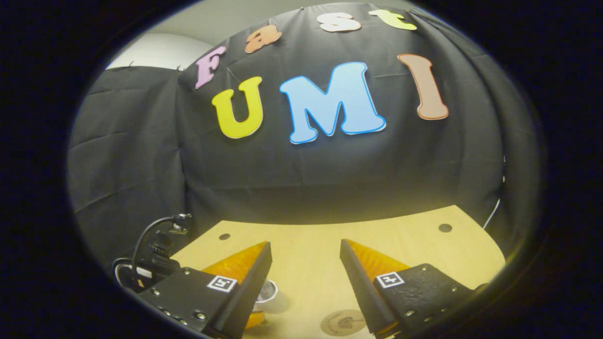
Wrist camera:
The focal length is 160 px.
**Question:** In the actual world, pixel (310, 268) is how far from pixel (414, 117)?
**Answer:** 61.1 centimetres

**Question:** Depth check: which is nearer the camera, pixel (368, 99) or pixel (323, 186)?
**Answer:** Pixel (368, 99)

**Question:** What's the camera depth reading for pixel (414, 117)?
**Answer:** 40.6 centimetres

